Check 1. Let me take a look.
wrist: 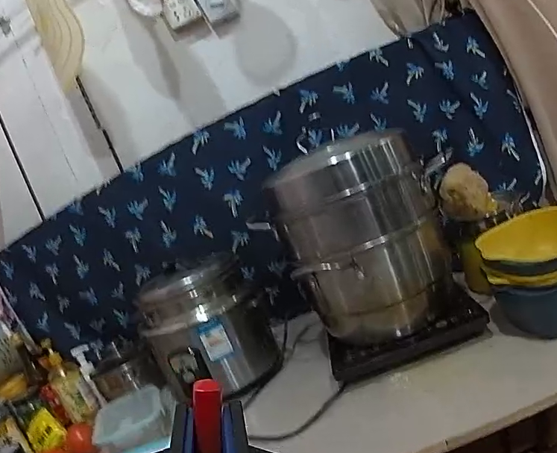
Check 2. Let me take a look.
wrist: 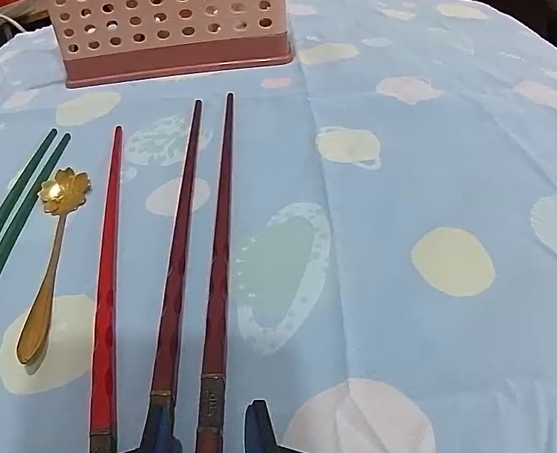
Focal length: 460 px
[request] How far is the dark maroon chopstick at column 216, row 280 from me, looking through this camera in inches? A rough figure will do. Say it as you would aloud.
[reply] Seven inches.
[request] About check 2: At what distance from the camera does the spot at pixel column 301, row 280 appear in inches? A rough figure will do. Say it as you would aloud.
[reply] Seven inches.
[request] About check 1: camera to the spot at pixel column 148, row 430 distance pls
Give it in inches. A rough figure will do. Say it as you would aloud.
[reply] Twenty-nine inches.
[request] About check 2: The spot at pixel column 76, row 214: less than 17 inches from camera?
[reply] Yes.
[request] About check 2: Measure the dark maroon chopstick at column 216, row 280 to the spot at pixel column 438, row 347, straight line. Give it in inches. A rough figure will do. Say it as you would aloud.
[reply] Three inches.
